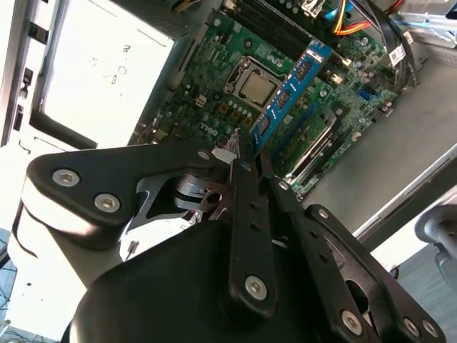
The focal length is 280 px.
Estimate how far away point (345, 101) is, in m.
0.365
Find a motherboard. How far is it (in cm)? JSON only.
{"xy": [238, 68], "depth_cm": 34.8}
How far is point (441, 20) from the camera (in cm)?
22.6
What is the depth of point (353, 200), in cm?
34.5
